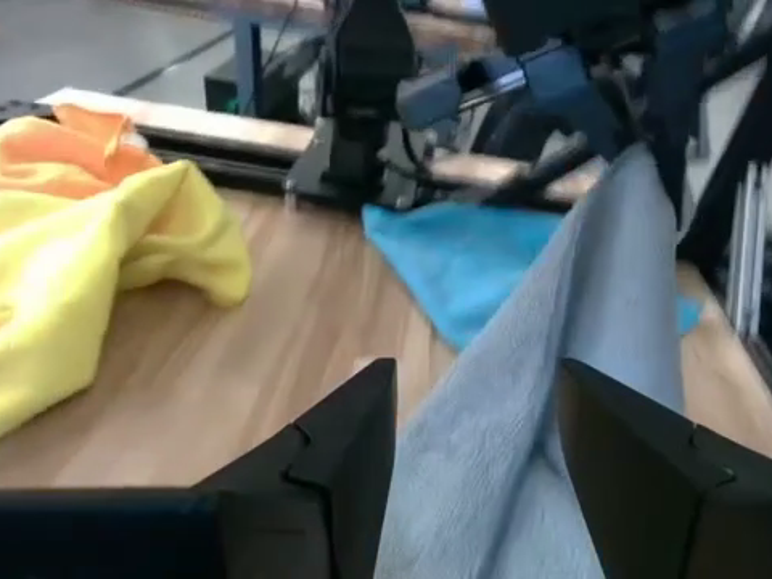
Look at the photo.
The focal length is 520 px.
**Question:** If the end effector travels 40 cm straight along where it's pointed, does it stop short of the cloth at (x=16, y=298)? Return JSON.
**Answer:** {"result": false}

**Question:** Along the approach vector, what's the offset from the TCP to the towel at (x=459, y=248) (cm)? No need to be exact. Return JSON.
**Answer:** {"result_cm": 36}

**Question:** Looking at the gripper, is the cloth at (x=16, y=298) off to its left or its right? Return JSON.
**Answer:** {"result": "left"}

